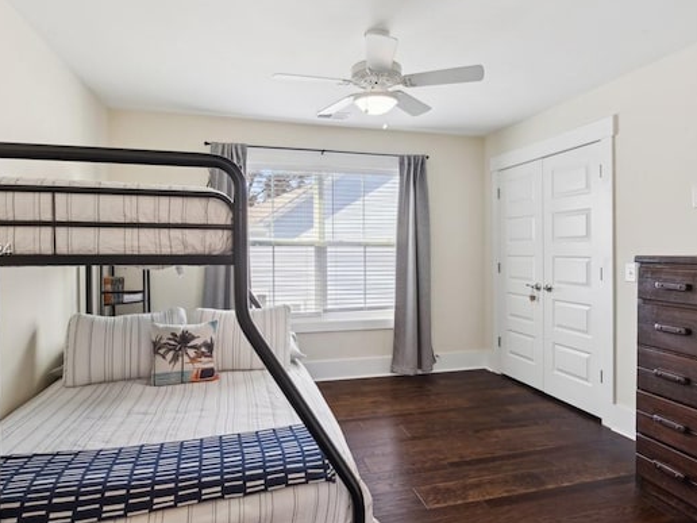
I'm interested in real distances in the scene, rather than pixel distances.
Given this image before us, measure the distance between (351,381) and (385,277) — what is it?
1.05m

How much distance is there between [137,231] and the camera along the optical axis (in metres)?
1.14

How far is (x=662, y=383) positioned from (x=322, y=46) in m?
2.49

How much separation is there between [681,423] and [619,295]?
1.12 metres

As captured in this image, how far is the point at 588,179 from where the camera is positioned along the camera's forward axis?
3.14m

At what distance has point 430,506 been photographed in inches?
80.6

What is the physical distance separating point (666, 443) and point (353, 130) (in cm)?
322

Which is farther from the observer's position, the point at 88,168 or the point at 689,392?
the point at 88,168

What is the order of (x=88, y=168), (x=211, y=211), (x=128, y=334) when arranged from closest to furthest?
(x=211, y=211) → (x=128, y=334) → (x=88, y=168)

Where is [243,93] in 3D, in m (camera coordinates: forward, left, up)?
(3.07, 0.79, 1.25)

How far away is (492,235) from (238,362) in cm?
284

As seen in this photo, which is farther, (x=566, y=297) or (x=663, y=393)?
(x=566, y=297)

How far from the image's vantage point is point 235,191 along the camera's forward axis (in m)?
1.20

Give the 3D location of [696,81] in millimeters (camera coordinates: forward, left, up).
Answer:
(2433, -2004, 1040)

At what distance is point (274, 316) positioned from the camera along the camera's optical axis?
2.75m

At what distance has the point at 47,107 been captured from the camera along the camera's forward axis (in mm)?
2304

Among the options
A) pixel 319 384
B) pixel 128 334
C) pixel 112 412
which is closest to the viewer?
pixel 112 412

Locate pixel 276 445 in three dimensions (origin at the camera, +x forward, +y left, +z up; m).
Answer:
(1.54, 0.27, -0.67)

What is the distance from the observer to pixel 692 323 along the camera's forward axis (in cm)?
196

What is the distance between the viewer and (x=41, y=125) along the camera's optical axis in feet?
7.29

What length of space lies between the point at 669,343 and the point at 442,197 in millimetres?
2508

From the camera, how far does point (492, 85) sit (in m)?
2.97
